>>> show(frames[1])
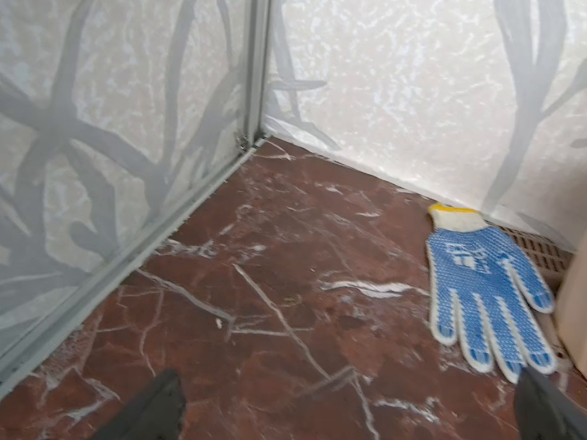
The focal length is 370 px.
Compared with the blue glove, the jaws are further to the left in the image.
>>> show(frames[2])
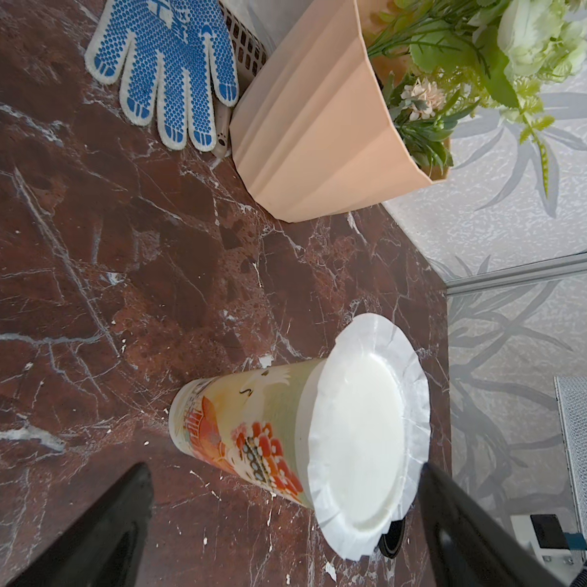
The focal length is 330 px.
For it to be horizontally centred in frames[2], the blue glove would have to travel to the right.
